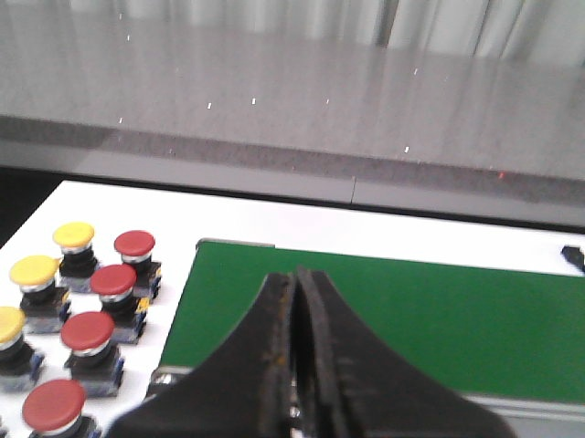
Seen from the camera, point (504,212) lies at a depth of 64.0 cm.
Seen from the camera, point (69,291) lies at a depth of 46.9 cm.
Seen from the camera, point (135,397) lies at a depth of 38.3 cm.
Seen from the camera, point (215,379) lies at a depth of 6.7 cm.
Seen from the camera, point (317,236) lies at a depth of 58.9 cm.
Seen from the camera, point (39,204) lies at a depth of 69.2 cm.
